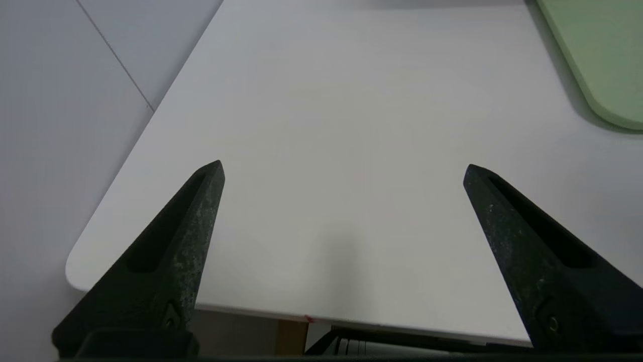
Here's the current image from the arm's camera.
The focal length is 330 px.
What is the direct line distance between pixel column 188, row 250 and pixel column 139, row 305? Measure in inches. 0.9 inches
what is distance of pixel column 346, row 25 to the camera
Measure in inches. 16.3 inches
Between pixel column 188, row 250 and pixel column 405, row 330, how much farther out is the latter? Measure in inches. 4.5 inches
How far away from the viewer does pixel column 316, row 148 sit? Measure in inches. 11.7 inches
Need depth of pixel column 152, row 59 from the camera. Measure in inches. 14.0 inches
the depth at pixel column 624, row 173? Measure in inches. 9.6 inches
